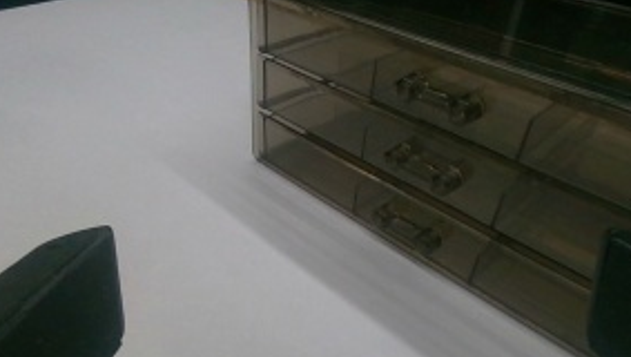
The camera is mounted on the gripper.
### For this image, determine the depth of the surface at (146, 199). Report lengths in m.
approx. 0.267 metres

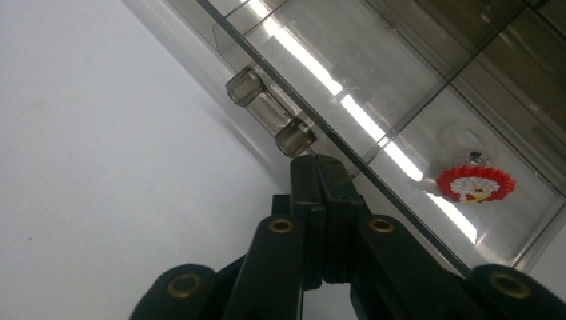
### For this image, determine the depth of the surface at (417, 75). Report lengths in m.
approx. 0.127 metres

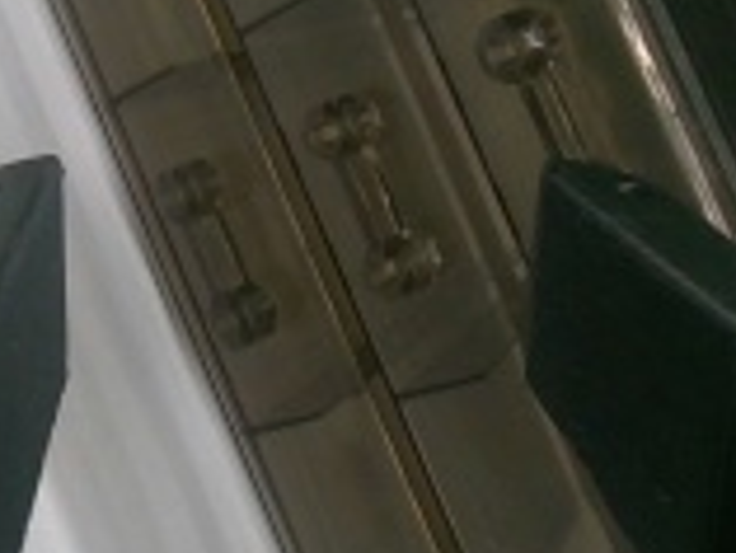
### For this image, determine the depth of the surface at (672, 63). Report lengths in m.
approx. 0.154 metres

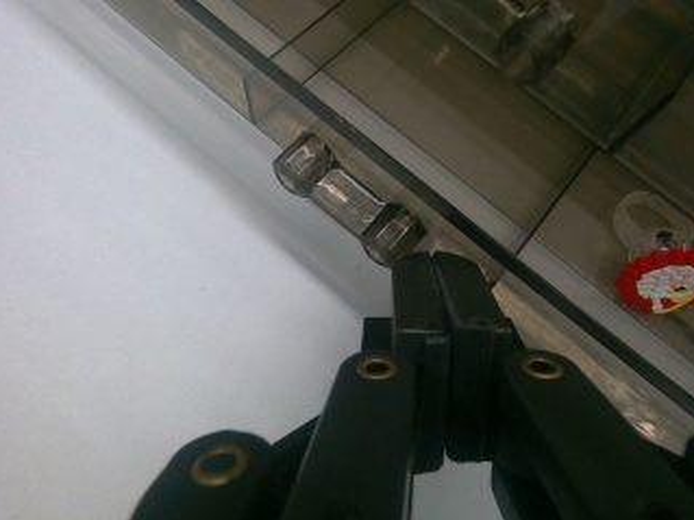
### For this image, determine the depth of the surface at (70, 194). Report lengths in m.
approx. 0.118 metres

